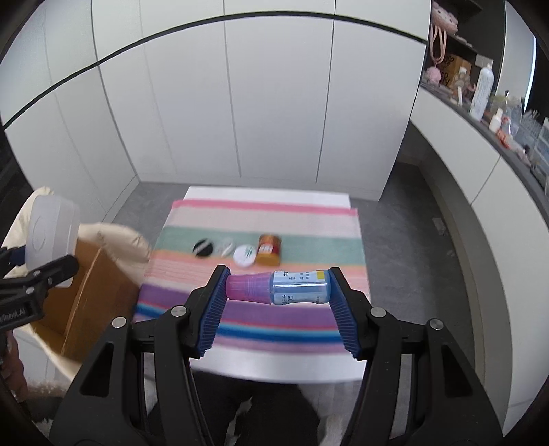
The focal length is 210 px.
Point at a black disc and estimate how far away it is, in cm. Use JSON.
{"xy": [202, 248], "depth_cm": 52.2}
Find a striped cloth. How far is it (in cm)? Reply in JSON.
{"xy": [274, 219], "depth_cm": 60.6}
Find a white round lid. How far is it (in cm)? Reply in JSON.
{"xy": [245, 255], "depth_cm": 50.9}
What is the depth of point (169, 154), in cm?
123.6
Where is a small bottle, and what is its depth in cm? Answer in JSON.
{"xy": [280, 286], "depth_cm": 9.9}
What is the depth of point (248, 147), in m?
1.140
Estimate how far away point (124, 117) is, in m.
1.014
